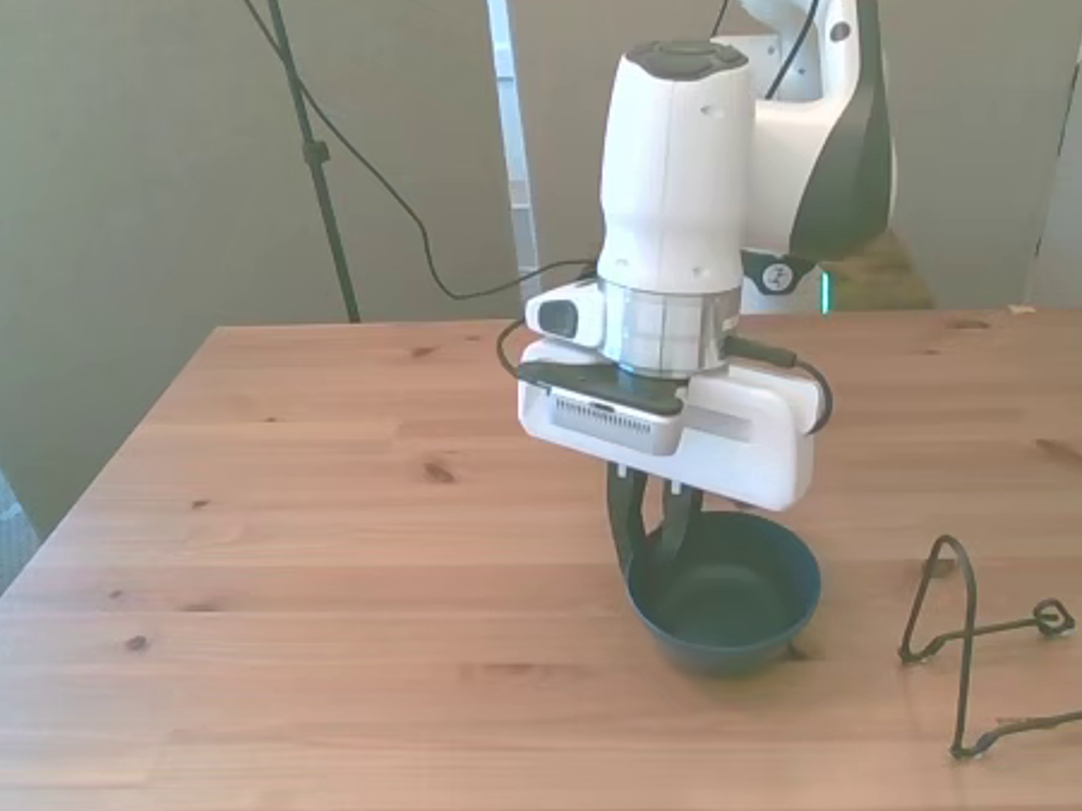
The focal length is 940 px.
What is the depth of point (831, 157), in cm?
56.6
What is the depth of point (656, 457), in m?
0.588
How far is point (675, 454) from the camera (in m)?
0.580
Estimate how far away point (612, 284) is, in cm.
54.7
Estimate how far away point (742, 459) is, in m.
0.556
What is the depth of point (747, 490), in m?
0.561
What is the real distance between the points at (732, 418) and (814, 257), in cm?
12.6
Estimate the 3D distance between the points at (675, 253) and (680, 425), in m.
0.111
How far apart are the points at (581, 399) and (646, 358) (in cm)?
7.9
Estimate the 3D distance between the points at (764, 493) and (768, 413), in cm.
5.0
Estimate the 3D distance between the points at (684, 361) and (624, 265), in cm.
6.5
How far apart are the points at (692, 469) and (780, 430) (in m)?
0.067
